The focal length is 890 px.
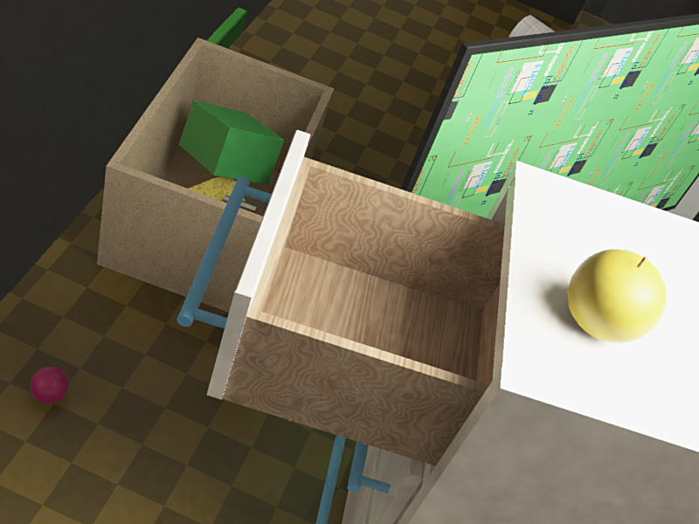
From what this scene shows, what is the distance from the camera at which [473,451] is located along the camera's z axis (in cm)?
61.6

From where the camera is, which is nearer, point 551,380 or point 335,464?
point 551,380

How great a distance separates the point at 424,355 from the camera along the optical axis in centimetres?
75.6

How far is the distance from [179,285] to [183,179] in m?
0.211

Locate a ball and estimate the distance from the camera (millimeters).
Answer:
[49,384], 954 millimeters

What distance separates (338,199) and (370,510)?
30.1 cm

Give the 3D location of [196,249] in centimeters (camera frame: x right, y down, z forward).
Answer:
(-18.5, -1.5, 106.8)

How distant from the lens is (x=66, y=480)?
3.039 feet

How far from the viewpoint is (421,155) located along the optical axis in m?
0.865

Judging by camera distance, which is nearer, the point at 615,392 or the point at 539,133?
the point at 615,392

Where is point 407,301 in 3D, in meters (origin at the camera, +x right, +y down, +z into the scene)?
(0.052, 0.036, 0.793)

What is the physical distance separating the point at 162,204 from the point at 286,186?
1.315 ft

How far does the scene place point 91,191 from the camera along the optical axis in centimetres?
232.4

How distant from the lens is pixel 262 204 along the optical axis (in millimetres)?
1278

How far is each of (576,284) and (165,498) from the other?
54.4 centimetres

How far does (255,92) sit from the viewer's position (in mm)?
1248

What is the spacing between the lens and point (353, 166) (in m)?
1.395

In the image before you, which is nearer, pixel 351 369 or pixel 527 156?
pixel 351 369
